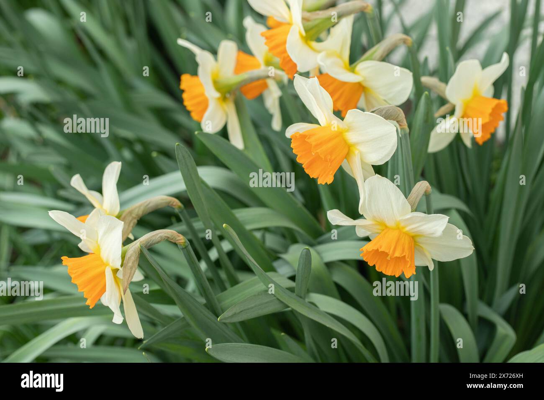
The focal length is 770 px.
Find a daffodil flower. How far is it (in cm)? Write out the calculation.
Location: (402, 232)
Endpoints: (331, 210), (467, 255)
Size in pixels = √((467 − 331)² + (255 − 210)²) = 143 px
Real size ≈ 7.8 cm
Depth = focal length × real size / size in pixels = 770 × 7.8 / 143 = 42.0 cm
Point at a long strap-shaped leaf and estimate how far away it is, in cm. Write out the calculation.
Location: (298, 301)
Endpoints: (223, 227), (375, 361)
Size in pixels = √((375 − 223)² + (361 − 227)²) = 203 px
Real size ≈ 12.1 cm
Depth = focal length × real size / size in pixels = 770 × 12.1 / 203 = 45.9 cm
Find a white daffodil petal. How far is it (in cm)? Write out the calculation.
Location: (357, 173)
Endpoints: (352, 149), (362, 213)
Size in pixels = √((362 − 352)² + (213 − 149)²) = 65 px
Real size ≈ 3.6 cm
Depth = focal length × real size / size in pixels = 770 × 3.6 / 65 = 42.6 cm
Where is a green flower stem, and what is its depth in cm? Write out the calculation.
Location: (420, 301)
Endpoints: (404, 128), (420, 361)
Size in pixels = √((420 − 404)² + (361 − 128)²) = 234 px
Real size ≈ 15.3 cm
Depth = focal length × real size / size in pixels = 770 × 15.3 / 234 = 50.3 cm
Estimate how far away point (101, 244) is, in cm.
43.4
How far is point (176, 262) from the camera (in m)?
0.64
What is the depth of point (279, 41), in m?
0.50
